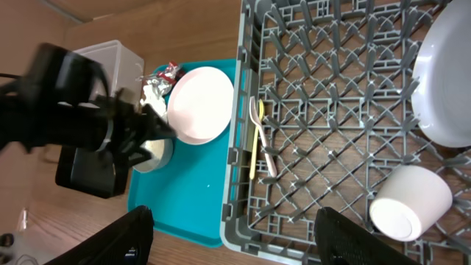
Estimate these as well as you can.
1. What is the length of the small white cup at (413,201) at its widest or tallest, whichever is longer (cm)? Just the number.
10.1
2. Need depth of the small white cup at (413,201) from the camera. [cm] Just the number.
28.0
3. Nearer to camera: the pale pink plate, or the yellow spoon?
yellow spoon
